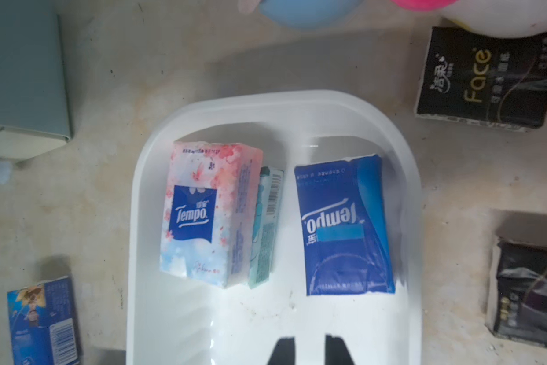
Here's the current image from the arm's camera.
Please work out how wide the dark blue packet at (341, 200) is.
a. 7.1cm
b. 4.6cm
b
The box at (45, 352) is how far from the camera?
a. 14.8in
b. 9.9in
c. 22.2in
b
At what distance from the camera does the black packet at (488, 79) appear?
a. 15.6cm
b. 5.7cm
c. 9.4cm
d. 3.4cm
a
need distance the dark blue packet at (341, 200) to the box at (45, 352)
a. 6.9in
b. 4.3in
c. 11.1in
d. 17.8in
c
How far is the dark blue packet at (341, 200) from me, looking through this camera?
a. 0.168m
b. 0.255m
a
